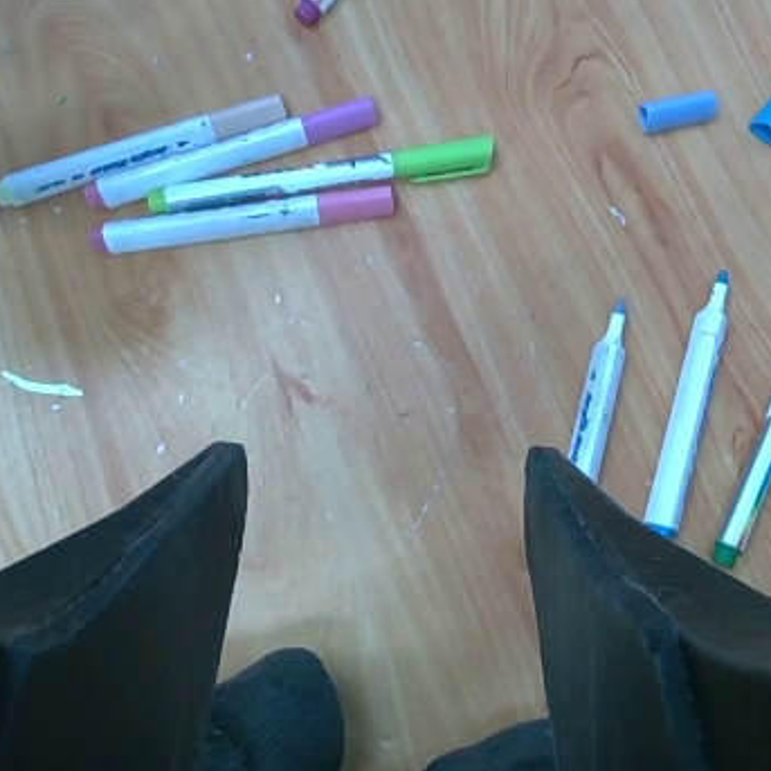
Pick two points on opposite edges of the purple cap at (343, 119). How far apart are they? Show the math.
Actual size ~ 2.9 cm
Edges: (307, 131), (376, 109)
Size in the image = sqrt((376 - 307)**2 + (131 - 109)**2) = 72 px
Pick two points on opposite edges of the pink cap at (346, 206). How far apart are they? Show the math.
Actual size ~ 3.0 cm
Edges: (320, 210), (394, 199)
Size in the image = sqrt((394 - 320)**2 + (210 - 199)**2) = 75 px
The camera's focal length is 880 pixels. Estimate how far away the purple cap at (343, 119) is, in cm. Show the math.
Distance from the camera = focal length * actual size / size in the image = 880 * 2.9 / 72 = 35.4 cm
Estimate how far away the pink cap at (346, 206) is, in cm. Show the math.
Distance from the camera = focal length * actual size / size in the image = 880 * 3.0 / 75 = 35.2 cm
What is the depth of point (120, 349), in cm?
35.0
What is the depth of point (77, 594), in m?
0.08
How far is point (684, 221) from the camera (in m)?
0.36
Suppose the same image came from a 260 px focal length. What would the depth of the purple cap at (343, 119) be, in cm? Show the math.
Distance from the camera = focal length * actual size / size in the image = 260 * 2.9 / 72 = 10.5 cm
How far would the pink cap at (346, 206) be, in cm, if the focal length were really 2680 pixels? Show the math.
Distance from the camera = focal length * actual size / size in the image = 2680 * 3.0 / 75 = 107.2 cm
